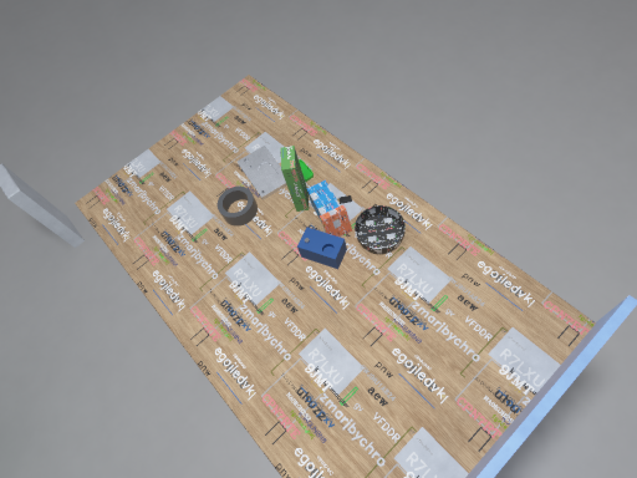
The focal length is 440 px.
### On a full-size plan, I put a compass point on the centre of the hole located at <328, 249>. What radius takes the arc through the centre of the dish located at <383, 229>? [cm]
~15.0 cm.

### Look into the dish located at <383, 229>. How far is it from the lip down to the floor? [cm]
~3.9 cm.

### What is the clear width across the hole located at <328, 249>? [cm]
~3.1 cm.

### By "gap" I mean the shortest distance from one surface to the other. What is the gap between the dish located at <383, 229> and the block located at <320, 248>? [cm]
~3.3 cm.

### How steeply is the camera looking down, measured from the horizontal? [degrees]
~60 deg.

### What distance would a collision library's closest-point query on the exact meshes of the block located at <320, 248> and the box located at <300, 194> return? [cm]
~9.3 cm.

